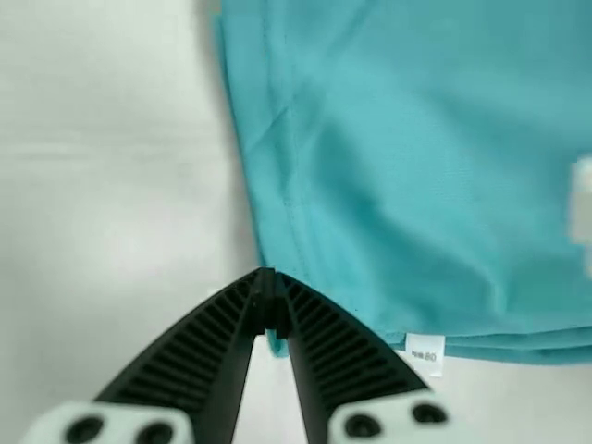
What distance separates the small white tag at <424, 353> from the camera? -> 17.5 centimeters
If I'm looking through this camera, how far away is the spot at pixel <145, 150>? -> 15.6 centimeters
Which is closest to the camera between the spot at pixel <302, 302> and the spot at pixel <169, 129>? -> the spot at pixel <302, 302>
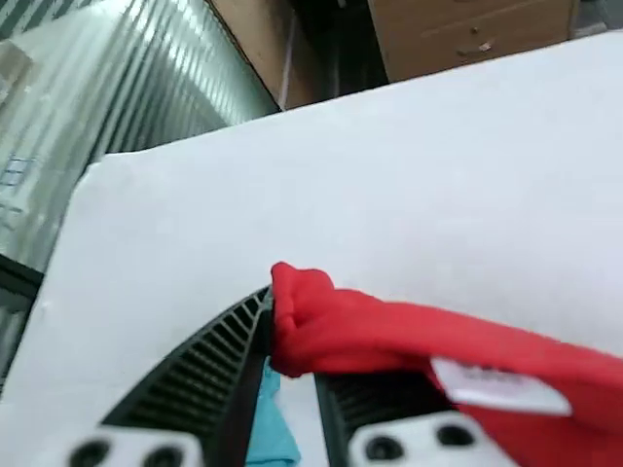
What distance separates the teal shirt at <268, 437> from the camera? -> 33.0 centimeters
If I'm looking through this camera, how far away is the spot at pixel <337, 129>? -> 51.6 centimeters
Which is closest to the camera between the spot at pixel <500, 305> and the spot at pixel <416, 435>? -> the spot at pixel <416, 435>
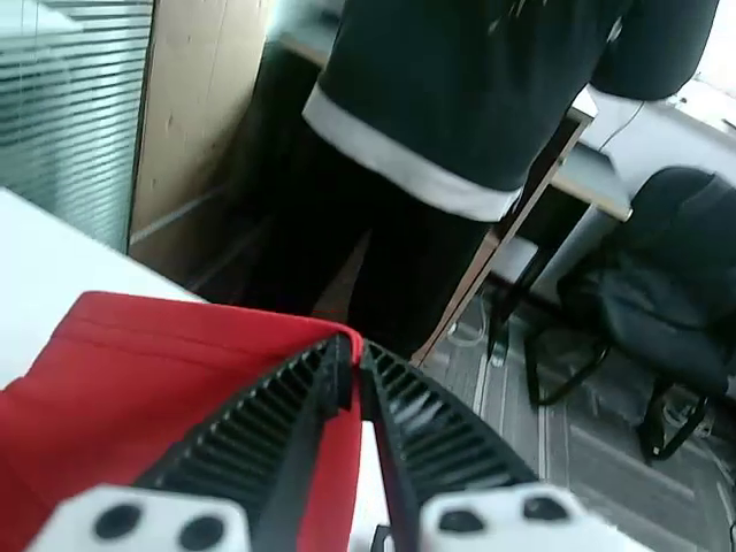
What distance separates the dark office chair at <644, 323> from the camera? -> 173.8 centimeters
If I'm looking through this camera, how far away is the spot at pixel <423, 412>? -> 10.5 centimeters
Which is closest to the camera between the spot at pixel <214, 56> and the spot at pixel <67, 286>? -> the spot at pixel <67, 286>
